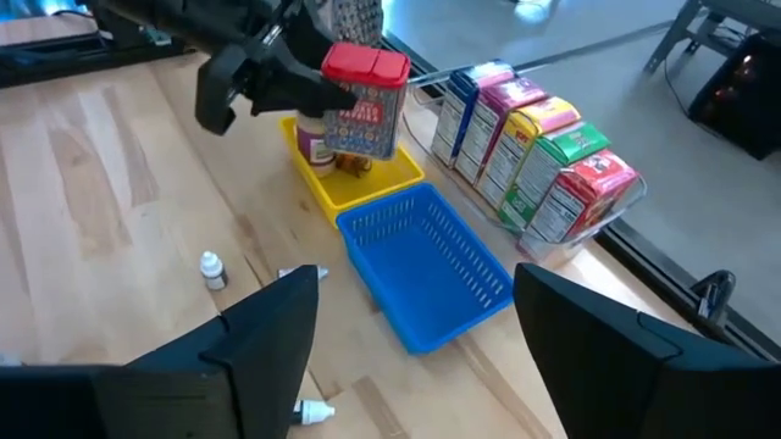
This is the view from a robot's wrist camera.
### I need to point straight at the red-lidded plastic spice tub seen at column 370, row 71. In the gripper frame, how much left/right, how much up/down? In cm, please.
Left: 2.5 cm, then up: 5.5 cm

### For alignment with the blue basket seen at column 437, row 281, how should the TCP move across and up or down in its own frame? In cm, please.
Right: 3.9 cm, then down: 14.9 cm

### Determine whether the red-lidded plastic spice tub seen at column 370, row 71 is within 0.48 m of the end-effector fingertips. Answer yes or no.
Yes

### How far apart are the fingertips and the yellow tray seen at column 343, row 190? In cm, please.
Approximately 37.1 cm

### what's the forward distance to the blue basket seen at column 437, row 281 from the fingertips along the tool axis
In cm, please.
Approximately 26.6 cm

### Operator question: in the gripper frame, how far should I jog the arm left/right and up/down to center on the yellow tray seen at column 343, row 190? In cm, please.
Left: 6.6 cm, then down: 7.9 cm

